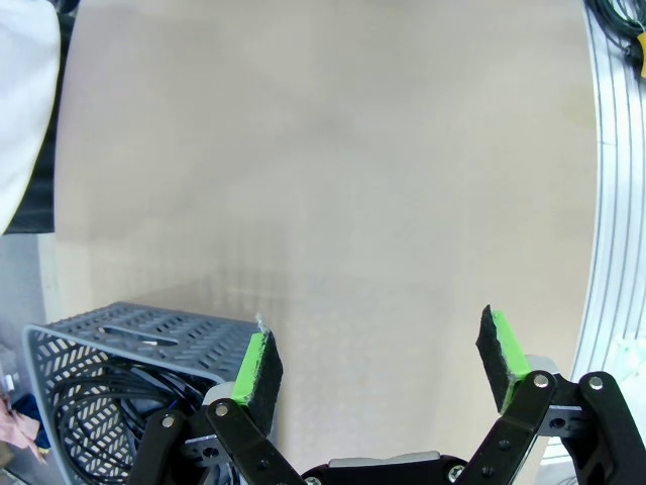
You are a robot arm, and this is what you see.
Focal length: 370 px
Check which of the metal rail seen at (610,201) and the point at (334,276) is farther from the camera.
metal rail seen at (610,201)
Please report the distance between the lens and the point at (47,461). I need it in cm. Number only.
182
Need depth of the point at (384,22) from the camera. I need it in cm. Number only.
29
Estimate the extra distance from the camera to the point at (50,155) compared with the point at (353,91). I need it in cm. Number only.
6
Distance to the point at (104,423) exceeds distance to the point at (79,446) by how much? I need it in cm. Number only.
5
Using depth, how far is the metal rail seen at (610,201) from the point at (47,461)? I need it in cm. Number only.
329
